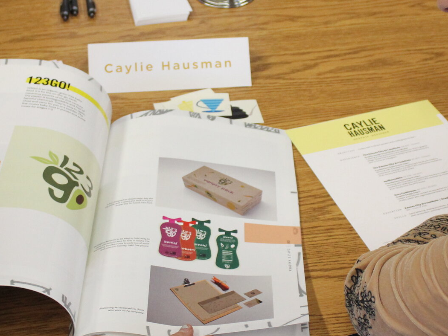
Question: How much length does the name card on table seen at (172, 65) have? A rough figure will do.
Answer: 0.2 m

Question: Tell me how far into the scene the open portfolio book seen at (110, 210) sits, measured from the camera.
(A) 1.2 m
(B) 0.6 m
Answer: A

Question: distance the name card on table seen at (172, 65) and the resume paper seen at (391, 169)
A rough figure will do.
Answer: 0.3 m

